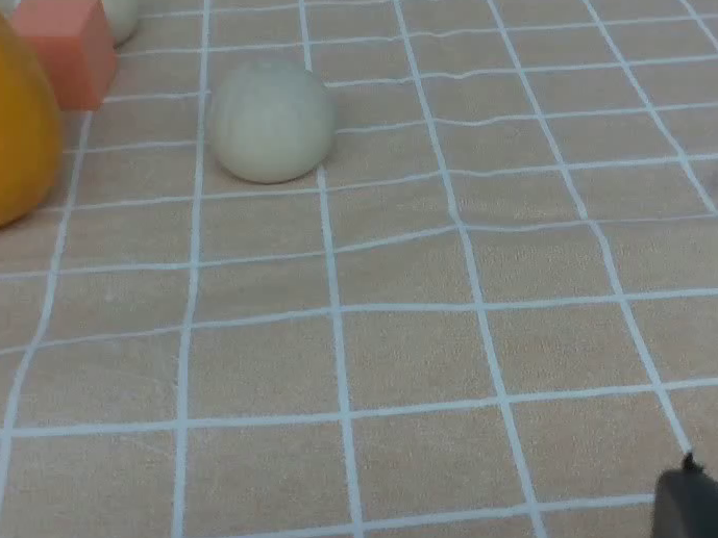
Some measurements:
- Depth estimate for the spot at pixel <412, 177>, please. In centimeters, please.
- 37.4 centimeters
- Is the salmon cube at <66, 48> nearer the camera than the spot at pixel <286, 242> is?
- no
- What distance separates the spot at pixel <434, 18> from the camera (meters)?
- 0.476 meters
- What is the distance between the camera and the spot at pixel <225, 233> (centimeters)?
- 35.2 centimeters
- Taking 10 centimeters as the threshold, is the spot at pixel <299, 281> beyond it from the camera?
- yes
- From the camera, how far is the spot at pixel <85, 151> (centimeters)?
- 39.8 centimeters
